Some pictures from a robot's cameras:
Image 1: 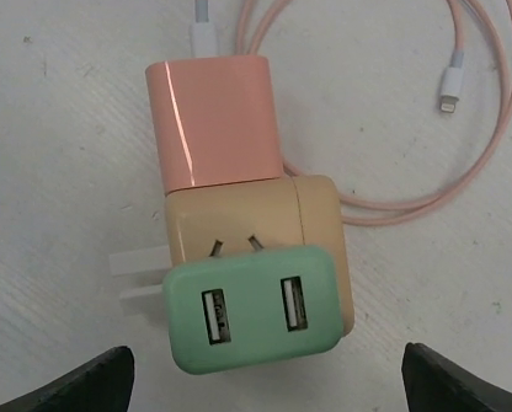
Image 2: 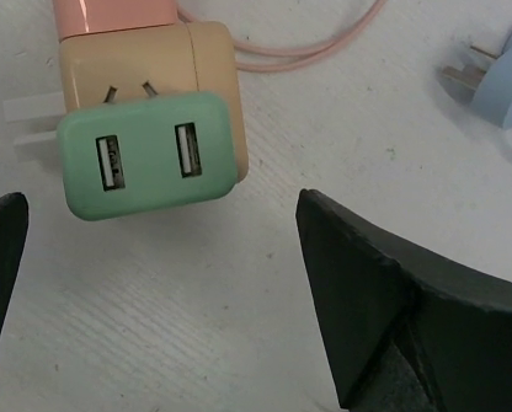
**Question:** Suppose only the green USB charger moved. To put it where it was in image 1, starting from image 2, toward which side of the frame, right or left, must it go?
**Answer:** Right.

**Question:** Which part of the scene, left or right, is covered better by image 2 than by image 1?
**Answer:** Right.

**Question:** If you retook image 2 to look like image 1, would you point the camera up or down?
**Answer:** Up.

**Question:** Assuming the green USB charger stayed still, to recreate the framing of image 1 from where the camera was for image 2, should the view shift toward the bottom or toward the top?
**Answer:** Toward the top.

